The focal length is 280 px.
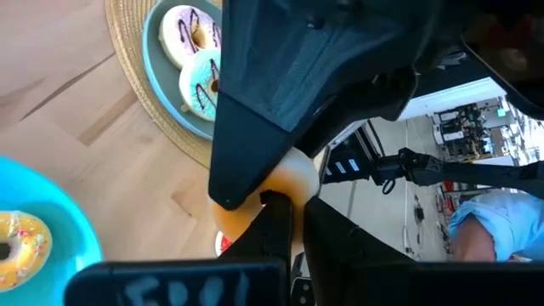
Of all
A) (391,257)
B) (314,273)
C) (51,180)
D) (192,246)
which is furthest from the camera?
(192,246)

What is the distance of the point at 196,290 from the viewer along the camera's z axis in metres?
0.036

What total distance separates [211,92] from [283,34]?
245 millimetres

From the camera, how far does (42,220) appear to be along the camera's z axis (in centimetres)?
19.4

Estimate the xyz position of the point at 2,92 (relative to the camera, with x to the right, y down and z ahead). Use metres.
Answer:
(-0.197, -0.046, 0.197)

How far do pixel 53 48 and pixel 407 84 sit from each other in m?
0.272

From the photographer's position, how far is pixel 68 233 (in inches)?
7.94

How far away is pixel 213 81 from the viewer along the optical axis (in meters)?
0.298

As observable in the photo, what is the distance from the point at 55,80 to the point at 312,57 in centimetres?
24.7

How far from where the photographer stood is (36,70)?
215 mm

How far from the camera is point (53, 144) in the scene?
0.705ft

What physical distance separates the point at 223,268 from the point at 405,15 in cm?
6.4

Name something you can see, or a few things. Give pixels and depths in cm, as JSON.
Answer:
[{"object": "yellow sprinkled donut", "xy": [17, 243], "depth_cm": 17.5}]

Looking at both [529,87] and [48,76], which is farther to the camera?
[48,76]

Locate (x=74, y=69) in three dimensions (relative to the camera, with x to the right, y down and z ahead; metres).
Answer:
(-0.174, -0.075, 0.236)

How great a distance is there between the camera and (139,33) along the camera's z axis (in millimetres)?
287

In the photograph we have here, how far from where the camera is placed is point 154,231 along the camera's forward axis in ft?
0.868

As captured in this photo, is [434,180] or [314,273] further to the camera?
[434,180]
